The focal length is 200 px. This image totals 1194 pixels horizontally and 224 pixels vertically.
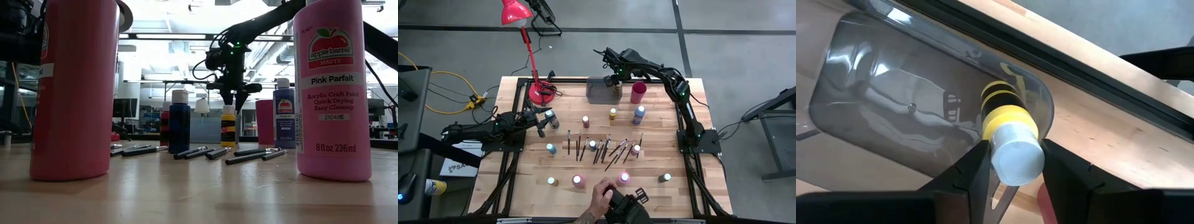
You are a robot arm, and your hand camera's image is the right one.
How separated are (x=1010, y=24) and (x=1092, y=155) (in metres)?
0.15

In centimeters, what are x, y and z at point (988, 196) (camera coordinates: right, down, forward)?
(-1.2, 9.1, 21.8)

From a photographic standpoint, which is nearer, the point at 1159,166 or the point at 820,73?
the point at 820,73

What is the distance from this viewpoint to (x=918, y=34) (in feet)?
0.60

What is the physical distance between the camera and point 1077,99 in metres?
0.20

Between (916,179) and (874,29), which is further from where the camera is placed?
(916,179)

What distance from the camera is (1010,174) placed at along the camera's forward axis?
91 millimetres

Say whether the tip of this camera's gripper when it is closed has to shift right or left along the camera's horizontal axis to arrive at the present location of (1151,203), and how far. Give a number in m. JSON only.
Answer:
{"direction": "right", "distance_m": 0.018}

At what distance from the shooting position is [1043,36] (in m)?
0.18

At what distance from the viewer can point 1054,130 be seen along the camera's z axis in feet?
0.67

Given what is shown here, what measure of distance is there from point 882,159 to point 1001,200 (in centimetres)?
13.1

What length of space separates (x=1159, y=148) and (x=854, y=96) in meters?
0.32

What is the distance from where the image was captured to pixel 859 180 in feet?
0.67

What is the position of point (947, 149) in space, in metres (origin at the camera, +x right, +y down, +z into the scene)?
(-0.052, 0.038, 0.204)

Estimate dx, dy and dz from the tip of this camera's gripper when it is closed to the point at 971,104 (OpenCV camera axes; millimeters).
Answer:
(-37, -26, 88)

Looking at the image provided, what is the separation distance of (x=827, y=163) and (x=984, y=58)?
0.19 m

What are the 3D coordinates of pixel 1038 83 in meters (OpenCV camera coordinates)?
(0.037, -0.027, 0.192)

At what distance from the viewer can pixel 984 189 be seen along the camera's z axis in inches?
3.38

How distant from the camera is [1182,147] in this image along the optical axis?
216 millimetres

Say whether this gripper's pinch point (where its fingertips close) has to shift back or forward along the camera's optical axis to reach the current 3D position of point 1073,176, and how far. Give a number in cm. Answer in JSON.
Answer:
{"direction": "back", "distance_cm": 4.2}

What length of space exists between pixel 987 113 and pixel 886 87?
120 mm

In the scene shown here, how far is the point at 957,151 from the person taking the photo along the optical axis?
205 millimetres

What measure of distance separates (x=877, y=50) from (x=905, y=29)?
0.03m

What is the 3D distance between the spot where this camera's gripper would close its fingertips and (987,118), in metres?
0.03

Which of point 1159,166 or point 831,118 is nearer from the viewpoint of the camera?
point 831,118
